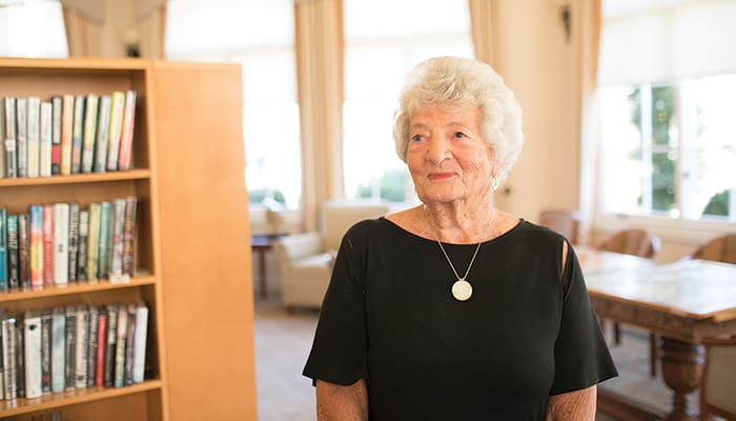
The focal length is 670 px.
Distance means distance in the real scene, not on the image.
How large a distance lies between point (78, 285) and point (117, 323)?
0.23 metres

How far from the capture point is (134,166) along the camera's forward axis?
3016mm

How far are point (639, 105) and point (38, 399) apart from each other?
533 cm

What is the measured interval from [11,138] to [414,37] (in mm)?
5376

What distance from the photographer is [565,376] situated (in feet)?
5.44

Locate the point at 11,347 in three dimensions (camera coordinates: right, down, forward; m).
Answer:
(-1.40, 0.54, 2.63)

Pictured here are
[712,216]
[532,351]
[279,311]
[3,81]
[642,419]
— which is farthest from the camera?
[279,311]

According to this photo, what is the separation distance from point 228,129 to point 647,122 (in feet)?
14.4

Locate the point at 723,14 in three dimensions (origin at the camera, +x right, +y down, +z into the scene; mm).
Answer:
(2743, -1511, 5160)

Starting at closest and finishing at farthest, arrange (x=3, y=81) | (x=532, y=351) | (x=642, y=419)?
(x=532, y=351)
(x=3, y=81)
(x=642, y=419)

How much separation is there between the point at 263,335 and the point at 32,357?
329 cm

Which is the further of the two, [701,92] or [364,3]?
[364,3]

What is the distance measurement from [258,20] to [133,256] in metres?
5.42

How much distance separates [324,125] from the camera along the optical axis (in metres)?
7.42

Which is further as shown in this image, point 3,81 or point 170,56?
point 170,56

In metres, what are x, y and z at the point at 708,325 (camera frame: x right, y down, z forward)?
(1.49, 0.50, 2.92)

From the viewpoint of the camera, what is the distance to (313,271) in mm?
6398

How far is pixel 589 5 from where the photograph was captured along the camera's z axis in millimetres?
6113

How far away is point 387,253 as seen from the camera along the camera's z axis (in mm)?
1689

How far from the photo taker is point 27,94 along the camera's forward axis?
2791 millimetres

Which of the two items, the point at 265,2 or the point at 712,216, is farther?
the point at 265,2

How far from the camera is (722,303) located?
296cm

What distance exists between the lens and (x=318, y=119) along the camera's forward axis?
24.5 feet
